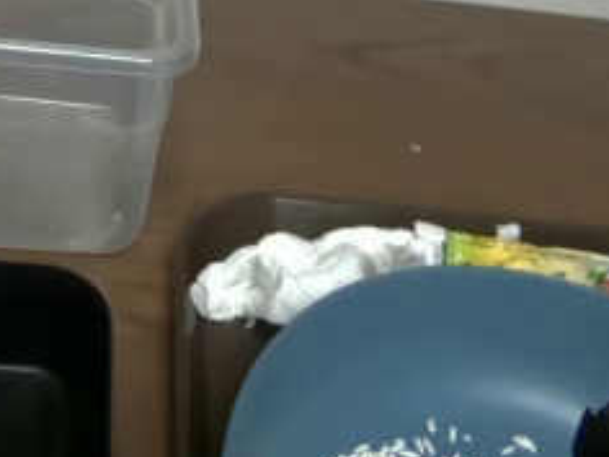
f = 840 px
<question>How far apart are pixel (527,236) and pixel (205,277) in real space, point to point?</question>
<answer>About 163 millimeters</answer>
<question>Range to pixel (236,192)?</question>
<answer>About 399 millimeters</answer>
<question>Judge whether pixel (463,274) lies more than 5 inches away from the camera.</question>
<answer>Yep</answer>
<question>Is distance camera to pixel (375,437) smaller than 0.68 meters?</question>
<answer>Yep</answer>
